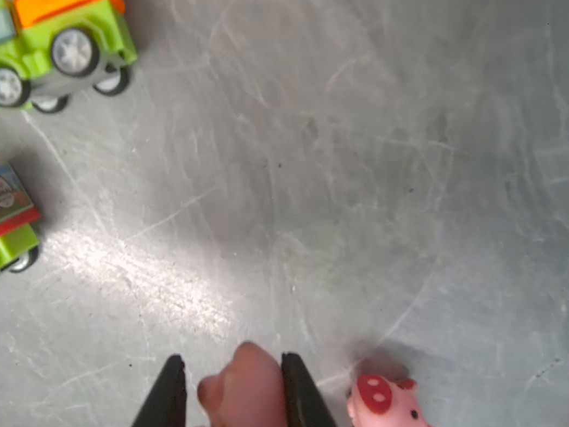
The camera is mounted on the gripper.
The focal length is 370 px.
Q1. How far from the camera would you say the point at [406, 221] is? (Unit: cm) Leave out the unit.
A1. 15.8

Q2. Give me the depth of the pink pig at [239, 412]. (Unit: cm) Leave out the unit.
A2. 8.5

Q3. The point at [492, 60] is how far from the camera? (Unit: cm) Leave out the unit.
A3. 14.6

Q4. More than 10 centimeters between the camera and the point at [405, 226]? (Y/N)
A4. Y.

